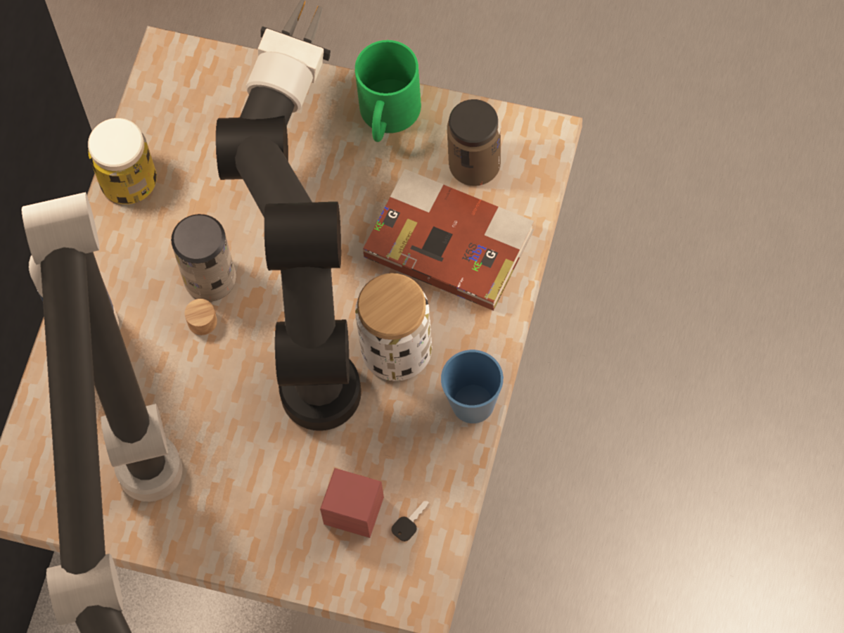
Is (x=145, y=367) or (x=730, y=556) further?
(x=730, y=556)

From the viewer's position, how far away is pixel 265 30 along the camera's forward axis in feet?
9.047

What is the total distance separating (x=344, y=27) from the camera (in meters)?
4.003

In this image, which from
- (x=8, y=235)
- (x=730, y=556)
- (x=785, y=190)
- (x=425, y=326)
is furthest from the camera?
(x=785, y=190)

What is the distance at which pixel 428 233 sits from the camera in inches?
109.75

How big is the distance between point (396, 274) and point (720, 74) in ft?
4.802

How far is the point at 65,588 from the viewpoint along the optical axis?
2246 millimetres

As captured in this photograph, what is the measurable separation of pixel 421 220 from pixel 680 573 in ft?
3.391

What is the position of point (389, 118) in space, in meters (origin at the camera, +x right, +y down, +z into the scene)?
(-0.042, -0.252, 2.837)

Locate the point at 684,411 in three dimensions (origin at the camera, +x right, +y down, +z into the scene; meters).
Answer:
(0.434, 0.156, 3.688)

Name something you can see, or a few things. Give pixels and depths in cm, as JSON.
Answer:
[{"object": "key", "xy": [408, 524], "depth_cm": 265.9}, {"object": "mug", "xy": [387, 87], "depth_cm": 289.6}]

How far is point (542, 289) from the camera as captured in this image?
3.785m

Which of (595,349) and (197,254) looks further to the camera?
(595,349)

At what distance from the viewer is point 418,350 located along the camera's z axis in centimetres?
267.3

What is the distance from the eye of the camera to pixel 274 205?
251.9cm

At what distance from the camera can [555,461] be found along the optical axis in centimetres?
366.1

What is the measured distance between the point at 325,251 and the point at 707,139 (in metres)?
1.537

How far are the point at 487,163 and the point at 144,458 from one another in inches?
22.67
